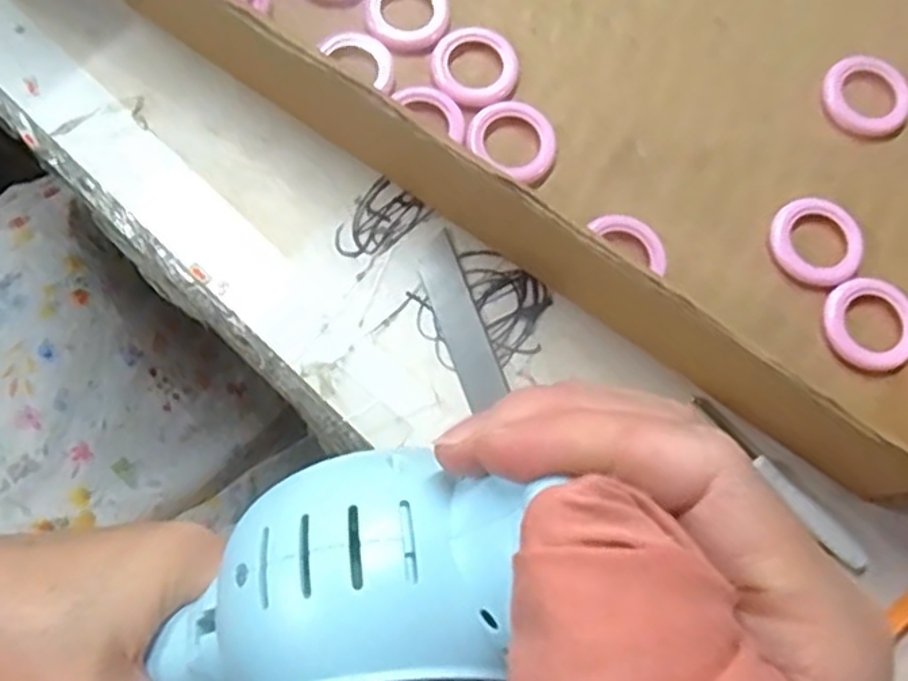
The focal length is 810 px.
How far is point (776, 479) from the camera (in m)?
0.309
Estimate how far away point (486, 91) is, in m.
0.344
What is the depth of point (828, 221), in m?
0.328
